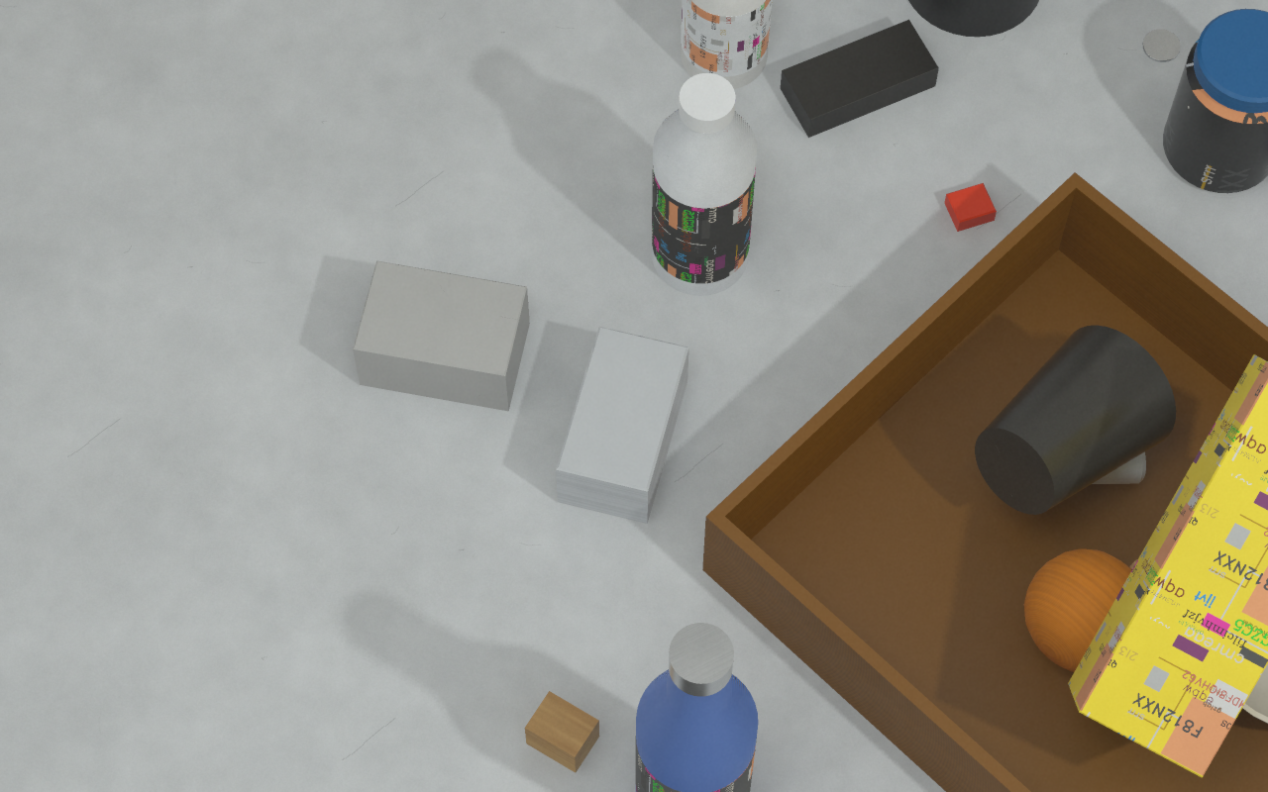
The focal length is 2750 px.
1. Please tell me the depth of the cup at (1076, 421) as seen from the camera.
1.46 meters
2. Estimate how far from the lens the block at (622, 425) is.
1.52 meters
3. Compute the depth of the bottle at (696, 720) in camera coordinates.
1.30 meters
4. For this image, determine the depth of the point at (88, 760).
1.48 meters
5. Can you measure the point at (892, 90) to the cup at (1076, 421)?
0.29 meters
6. need distance the point at (136, 406) to the block at (622, 425)
0.28 meters
7. What is the true 3D distance from the bottle at (696, 720) to the point at (88, 760)?
0.37 meters
